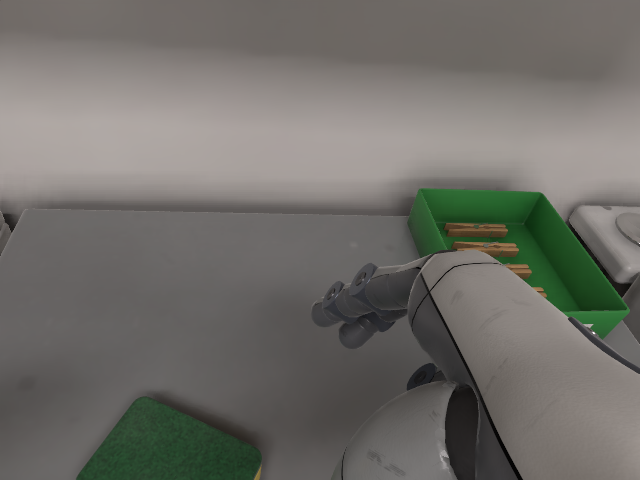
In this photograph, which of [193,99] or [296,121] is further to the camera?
[296,121]

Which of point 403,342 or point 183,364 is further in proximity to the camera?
point 403,342

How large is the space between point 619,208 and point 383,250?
337 mm

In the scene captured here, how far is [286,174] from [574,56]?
30.9cm

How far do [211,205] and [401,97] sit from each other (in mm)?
237

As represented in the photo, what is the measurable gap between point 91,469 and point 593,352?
0.942 feet

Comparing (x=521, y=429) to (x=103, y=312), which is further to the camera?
(x=103, y=312)

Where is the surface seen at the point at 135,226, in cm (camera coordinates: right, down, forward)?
(-18.8, -1.4, 46.7)

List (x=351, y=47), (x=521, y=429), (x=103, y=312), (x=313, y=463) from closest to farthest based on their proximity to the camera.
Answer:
(x=521, y=429), (x=313, y=463), (x=103, y=312), (x=351, y=47)

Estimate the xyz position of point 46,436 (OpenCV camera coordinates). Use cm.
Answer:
(-18.6, 13.4, 31.2)

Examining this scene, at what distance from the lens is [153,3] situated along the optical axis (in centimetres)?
37.1

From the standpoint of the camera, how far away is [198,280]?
427 mm

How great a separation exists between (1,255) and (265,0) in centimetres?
32.7

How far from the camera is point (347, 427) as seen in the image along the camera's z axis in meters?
0.344

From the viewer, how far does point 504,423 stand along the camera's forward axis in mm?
79

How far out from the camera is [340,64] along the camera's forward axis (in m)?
0.425

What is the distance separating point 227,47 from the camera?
1.318 ft

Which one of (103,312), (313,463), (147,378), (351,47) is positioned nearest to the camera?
(313,463)

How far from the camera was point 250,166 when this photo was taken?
491 millimetres

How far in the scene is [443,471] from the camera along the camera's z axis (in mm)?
87

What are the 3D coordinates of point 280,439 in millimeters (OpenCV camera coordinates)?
(-28, 144, 331)

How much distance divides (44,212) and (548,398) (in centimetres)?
50.4

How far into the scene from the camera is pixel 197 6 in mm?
376
